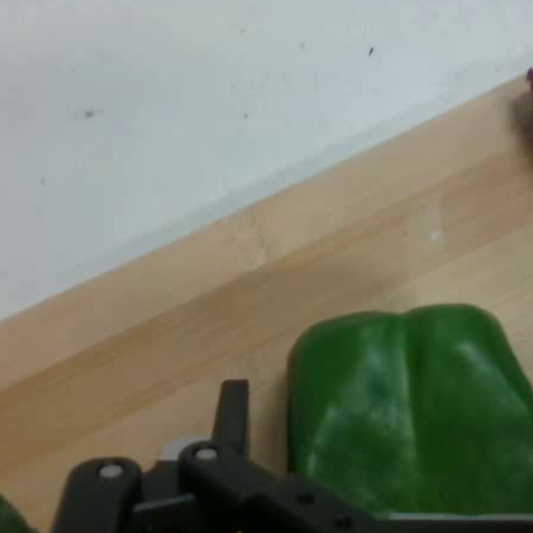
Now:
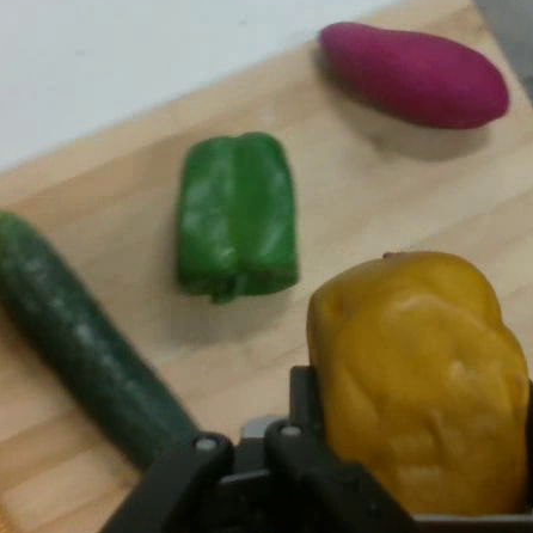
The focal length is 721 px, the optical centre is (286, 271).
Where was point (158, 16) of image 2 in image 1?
[229, 52]
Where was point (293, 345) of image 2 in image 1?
out of view
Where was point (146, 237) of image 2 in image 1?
hidden
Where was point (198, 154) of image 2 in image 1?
[327, 349]
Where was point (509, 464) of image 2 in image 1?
out of view
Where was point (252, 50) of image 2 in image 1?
[396, 108]
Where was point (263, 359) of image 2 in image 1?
out of view
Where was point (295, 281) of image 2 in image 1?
out of view
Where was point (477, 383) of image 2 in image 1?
out of view
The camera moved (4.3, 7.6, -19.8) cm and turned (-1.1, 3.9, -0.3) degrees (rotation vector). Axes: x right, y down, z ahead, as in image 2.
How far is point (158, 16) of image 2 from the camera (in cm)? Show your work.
In image 1: (229, 52)
Lens distortion: small
Without the rotation = (229, 52) rotated by (1.1, -3.9, 0.3) degrees = (180, 35)
Shift in x = 180 - 158 = 22 px
Pixels from centre = 180 - 286 = -106 px
Depth = (focal length · move right - pixels from centre · move ahead) / shift = (721 · 4.3 - (-106) · (-19.8)) / 22 = (3100.3 - 2098.8) / 22 = 1001.5 / 22 = 45.5 cm
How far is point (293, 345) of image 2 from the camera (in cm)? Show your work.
In image 1: out of view, so can't triangulate
Estimated depth ≈ 40.4 cm
